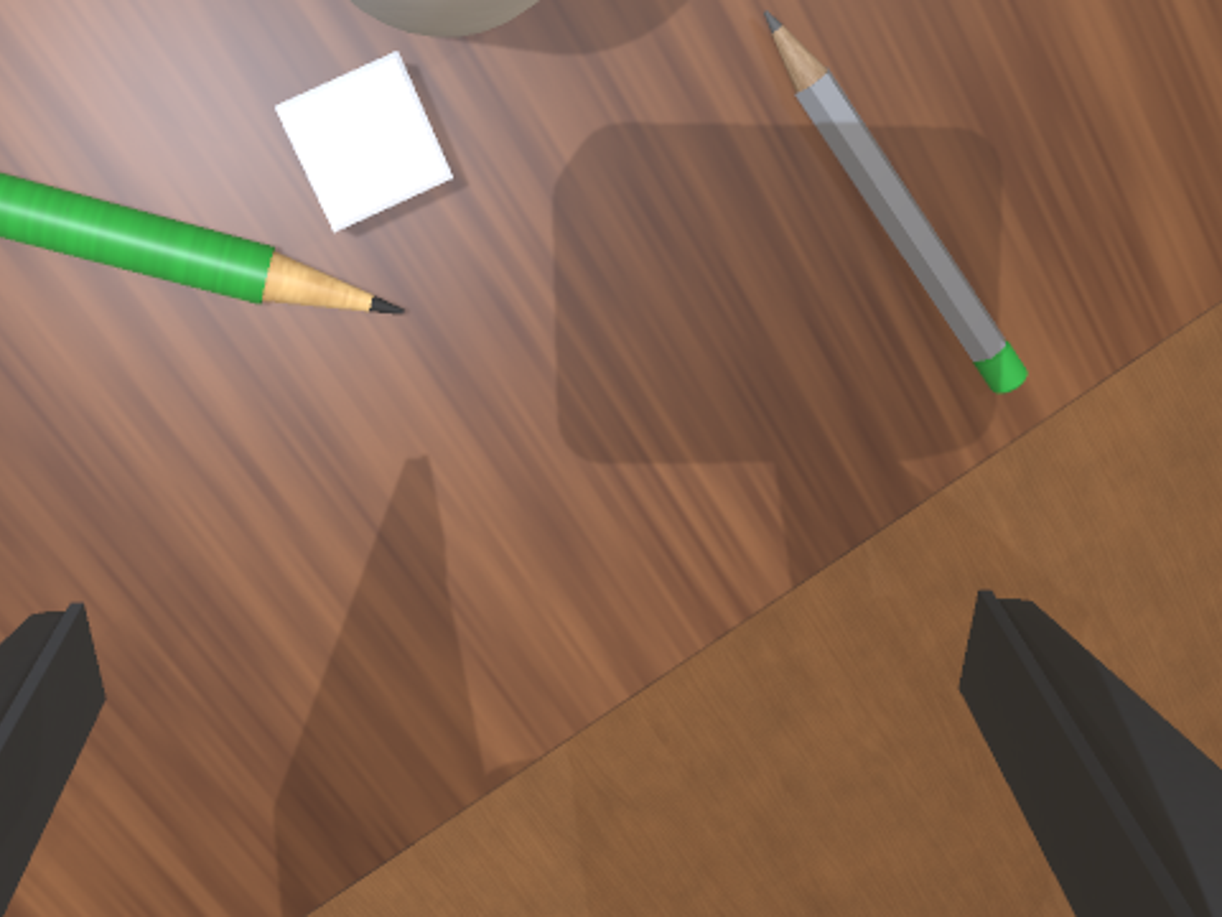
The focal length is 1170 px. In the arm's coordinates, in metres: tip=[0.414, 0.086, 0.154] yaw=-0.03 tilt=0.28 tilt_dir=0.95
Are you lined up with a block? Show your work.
Block: pixel (365, 141)
Going straight down, the gripper lands at: (395, 324)
Gap right in the picture ≈ -0.006 m
Gap up in the picture ≈ 0.044 m
Picture right, in the arm's axes = (cos(yaw), sin(yaw)) = (cos(-0.03), sin(-0.03)) = (1.000, -0.030)
Picture up, in the arm's axes = (-sin(yaw), cos(yaw)) = (0.030, 1.000)
Move = gap right × picture right + gap up × picture up = -0.006 × (1.000, -0.030) + 0.044 × (0.030, 1.000) = (-0.005, 0.044) m
New position = tip + move = (0.414, 0.086) + (-0.005, 0.044) = (0.409, 0.130) m
Distance to move = √((-0.005)² + 0.044²) = 0.044 m
Lined up (within 0.02 m)? 0.044 ≥ 0.02, so no
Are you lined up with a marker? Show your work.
Marker: pixel (105, 233)
Going straight down, the gripper lands at: (395, 324)
Gap right in the picture ≈ -0.064 m
Gap up in the picture ≈ 0.025 m
Picture right, in the arm's axes = (cos(yaw), sin(yaw)) = (cos(-0.03), sin(-0.03)) = (1.000, -0.030)
Picture up, in the arm's axes = (-sin(yaw), cos(yaw)) = (0.030, 1.000)
Move = gap right × picture right + gap up × picture up = -0.064 × (1.000, -0.030) + 0.025 × (0.030, 1.000) = (-0.063, 0.027) m
New position = tip + move = (0.414, 0.086) + (-0.063, 0.027) = (0.351, 0.113) m
Distance to move = √((-0.063)² + 0.027²) = 0.069 m
Lined up (within 0.02 m)? 0.069 ≥ 0.02, so no
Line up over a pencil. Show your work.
Pencil: pixel (899, 212)
Going straight down, the gripper lands at: (395, 324)
Gap right in the picture ≈ 0.125 m
Gap up in the picture ≈ 0.025 m
Picture right, in the arm's axes = (cos(yaw), sin(yaw)) = (cos(-0.03), sin(-0.03)) = (1.000, -0.030)
Picture up, in the arm's axes = (-sin(yaw), cos(yaw)) = (0.030, 1.000)
Move = gap right × picture right + gap up × picture up = 0.125 × (1.000, -0.030) + 0.025 × (0.030, 1.000) = (0.126, 0.021) m
New position = tip + move = (0.414, 0.086) + (0.126, 0.021) = (0.540, 0.107) m
Distance to move = √(0.126² + 0.021²) = 0.128 m
Lined up before the move (within 0.02 m)? 0.128 ≥ 0.02, so no
